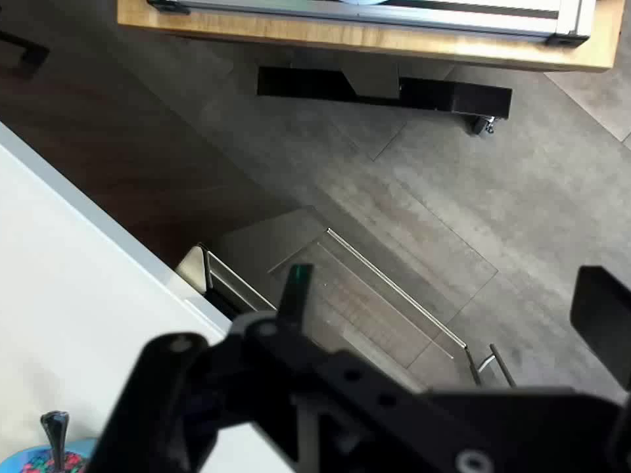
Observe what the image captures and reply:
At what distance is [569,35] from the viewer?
0.439m

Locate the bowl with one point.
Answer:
(8,464)

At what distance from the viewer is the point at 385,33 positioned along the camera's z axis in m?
0.518

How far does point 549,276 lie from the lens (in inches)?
47.87

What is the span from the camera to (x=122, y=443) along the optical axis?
84 mm

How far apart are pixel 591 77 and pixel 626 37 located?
11.9 cm

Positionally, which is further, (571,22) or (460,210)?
(460,210)

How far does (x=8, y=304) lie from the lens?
1.831 feet

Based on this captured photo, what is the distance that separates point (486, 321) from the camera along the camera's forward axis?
49.38 inches

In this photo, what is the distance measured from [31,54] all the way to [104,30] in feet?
1.721

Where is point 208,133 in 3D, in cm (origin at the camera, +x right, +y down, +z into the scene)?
(-29.3, -28.4, 135.7)

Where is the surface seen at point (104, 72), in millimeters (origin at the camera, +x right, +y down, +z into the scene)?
(-500, -392, 1197)

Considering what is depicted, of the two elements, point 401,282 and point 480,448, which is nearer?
point 480,448

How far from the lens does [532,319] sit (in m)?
1.233

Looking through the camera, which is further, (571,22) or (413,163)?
(413,163)

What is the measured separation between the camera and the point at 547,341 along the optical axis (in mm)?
1230

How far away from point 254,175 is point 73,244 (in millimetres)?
835

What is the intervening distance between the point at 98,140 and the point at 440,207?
0.813 m
